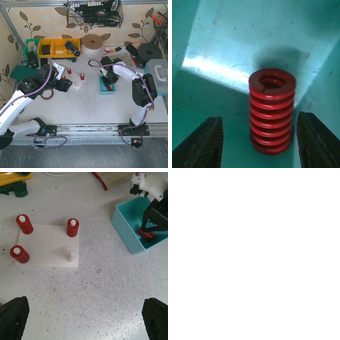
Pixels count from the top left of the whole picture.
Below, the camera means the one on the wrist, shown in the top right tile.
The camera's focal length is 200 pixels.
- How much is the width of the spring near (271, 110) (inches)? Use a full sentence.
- The physical width of the spring near (271, 110) comes out to 1.1 inches.
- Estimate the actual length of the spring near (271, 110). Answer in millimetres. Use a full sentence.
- Taking its longest dimension, the spring near (271, 110) measures about 60 millimetres.
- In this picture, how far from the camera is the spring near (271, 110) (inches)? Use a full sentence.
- The spring near (271, 110) lies at roughly 4.8 inches from the camera.
